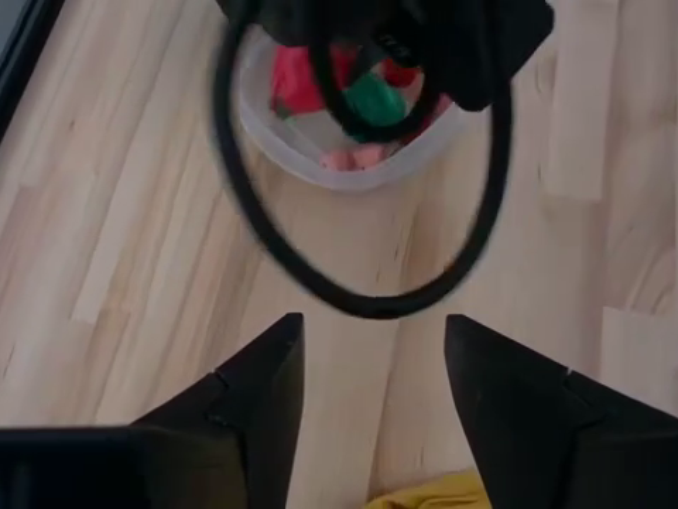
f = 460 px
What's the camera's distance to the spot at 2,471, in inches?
1.4 in.
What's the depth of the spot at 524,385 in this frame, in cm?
7.1 cm.
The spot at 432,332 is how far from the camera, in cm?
32.9 cm.
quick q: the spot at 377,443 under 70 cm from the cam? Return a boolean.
True
